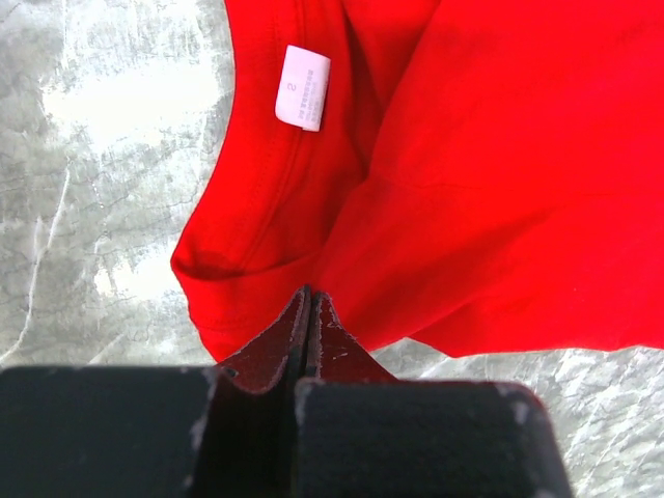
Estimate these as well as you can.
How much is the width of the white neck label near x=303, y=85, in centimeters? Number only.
1.7
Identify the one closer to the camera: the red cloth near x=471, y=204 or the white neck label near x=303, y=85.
white neck label
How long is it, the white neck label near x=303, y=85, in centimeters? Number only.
2.6
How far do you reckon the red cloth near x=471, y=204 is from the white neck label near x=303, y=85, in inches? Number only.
3.3
